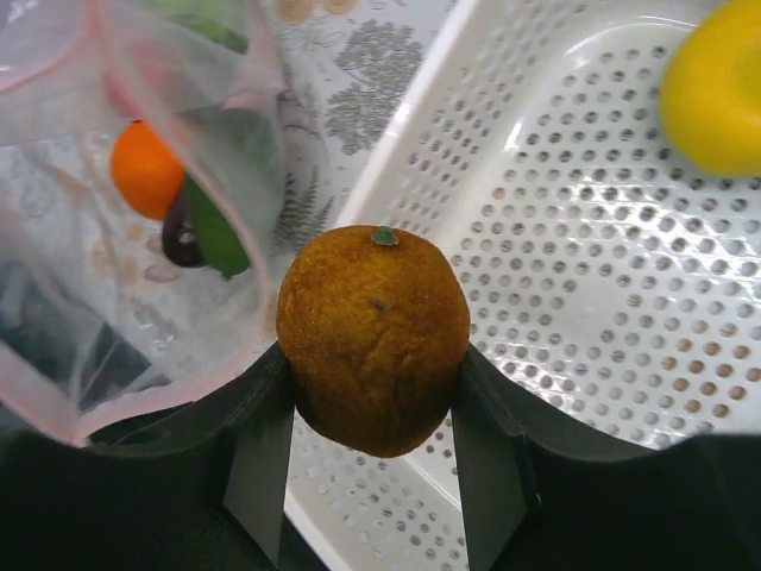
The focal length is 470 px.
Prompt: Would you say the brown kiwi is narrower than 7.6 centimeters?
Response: Yes

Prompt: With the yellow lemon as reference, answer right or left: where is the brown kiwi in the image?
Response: left

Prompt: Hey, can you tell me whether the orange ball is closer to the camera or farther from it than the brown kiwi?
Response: farther

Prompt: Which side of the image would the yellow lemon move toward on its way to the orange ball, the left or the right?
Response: left

